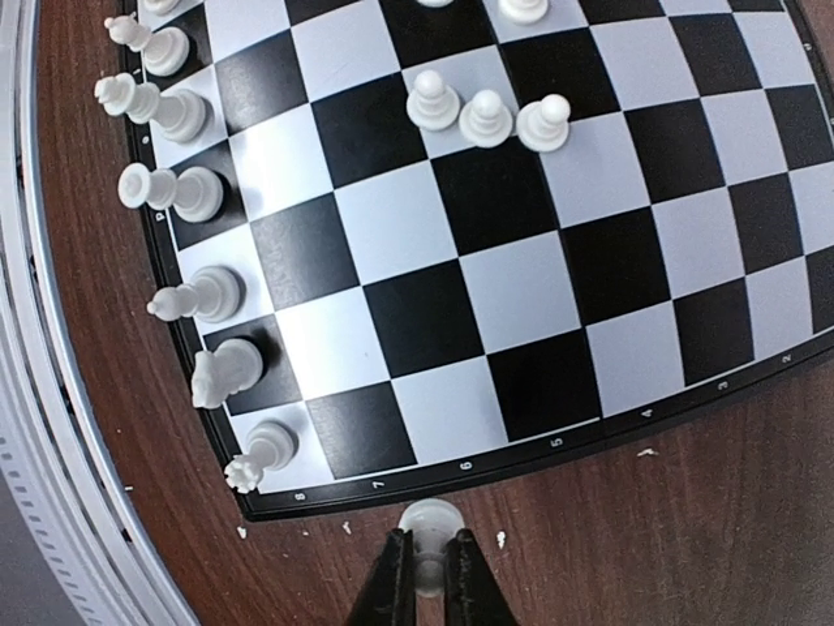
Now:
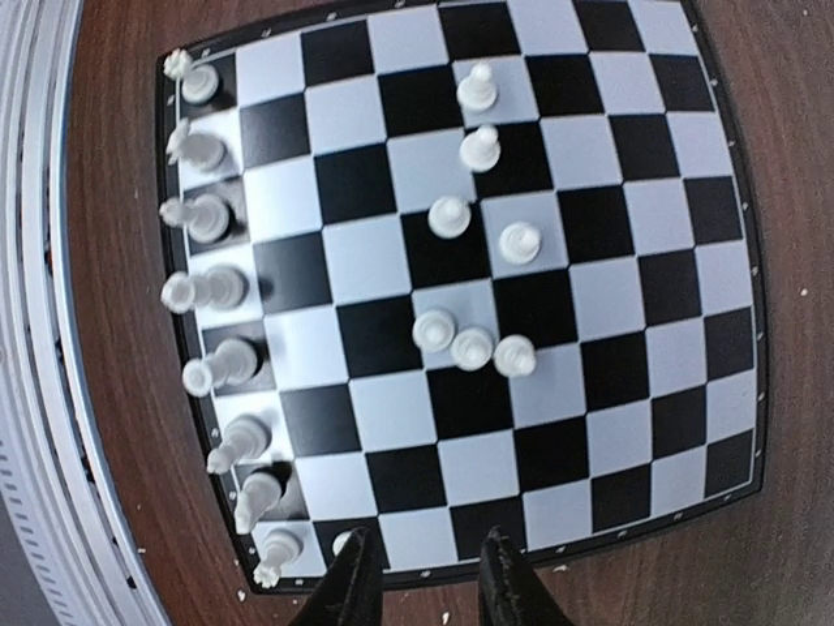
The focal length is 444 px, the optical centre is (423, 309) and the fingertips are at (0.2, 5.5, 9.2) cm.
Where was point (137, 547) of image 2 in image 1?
[123, 484]
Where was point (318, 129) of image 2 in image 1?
out of view
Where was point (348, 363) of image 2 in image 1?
[331, 168]
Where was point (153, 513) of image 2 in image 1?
[133, 435]
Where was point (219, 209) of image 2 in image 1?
[177, 35]
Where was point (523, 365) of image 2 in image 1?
[556, 130]
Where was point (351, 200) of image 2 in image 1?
out of view
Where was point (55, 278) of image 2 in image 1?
[26, 185]
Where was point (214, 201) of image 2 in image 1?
[171, 30]
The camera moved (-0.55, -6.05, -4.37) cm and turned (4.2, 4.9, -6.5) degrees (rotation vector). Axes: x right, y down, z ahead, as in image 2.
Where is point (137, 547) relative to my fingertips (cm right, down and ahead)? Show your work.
In image 1: (123, 484)
Lens distortion: too large to triangulate
Depth by eye ≈ 20.4 cm
Right of the camera ≈ -17.5 cm
Down from the camera ≈ 14.5 cm
Offset = (right, down, depth) - fingertips = (-17.5, 14.5, 20.4) - (0.2, 5.5, 9.2) = (-17.7, 9.0, 11.2) cm
Between the fingers? no
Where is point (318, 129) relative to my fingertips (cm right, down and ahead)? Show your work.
In image 1: out of view, so can't triangulate
Depth by eye ≈ 17.2 cm
Right of the camera ≈ -4.4 cm
Down from the camera ≈ -7.5 cm
Offset = (right, down, depth) - fingertips = (-4.4, -7.5, 17.2) - (0.2, 5.5, 9.2) = (-4.6, -13.0, 8.0) cm
Between the fingers? no
